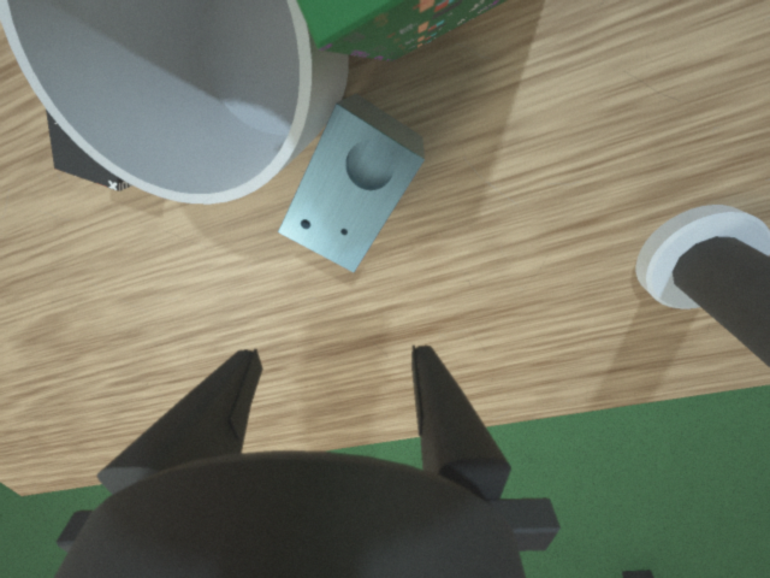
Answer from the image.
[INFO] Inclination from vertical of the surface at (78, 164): 90 deg
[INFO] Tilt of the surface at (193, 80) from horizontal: 85 deg
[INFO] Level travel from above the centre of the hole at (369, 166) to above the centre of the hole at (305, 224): 5.8 centimetres
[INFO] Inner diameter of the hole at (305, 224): 0.7 centimetres
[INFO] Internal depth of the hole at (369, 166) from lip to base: 1.0 centimetres
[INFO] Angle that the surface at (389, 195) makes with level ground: 0 deg
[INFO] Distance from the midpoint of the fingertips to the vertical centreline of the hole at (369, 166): 2.4 centimetres
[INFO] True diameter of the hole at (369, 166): 2.9 centimetres
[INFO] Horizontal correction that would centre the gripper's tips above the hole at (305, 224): 5.1 centimetres
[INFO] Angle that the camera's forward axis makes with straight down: 32 deg
